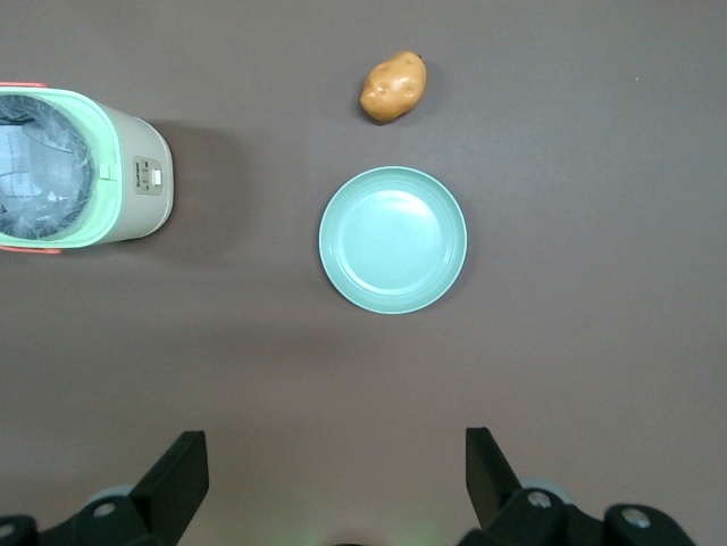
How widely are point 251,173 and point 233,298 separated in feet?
0.584

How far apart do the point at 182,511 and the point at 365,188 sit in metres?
0.500

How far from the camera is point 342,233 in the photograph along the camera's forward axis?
59.8cm

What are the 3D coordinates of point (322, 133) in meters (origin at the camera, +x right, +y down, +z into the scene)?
(-0.063, -0.189, 0.591)

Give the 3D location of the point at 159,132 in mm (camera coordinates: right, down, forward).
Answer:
(-286, -193, 595)

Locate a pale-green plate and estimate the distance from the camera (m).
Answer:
(392, 239), 0.601 m

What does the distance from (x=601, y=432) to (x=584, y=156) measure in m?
0.402

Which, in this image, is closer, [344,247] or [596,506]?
[344,247]

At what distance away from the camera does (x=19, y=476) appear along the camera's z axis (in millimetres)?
676

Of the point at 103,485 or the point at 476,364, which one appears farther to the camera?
the point at 103,485

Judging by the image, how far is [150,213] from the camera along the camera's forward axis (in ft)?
1.758

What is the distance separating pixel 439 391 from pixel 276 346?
9.67 inches

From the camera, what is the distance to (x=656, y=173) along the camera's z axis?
588 millimetres

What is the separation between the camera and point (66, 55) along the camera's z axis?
583 mm

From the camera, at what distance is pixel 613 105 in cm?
57.6

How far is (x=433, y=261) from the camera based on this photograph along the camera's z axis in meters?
0.604

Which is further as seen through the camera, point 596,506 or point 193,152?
point 596,506

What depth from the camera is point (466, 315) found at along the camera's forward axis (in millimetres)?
622
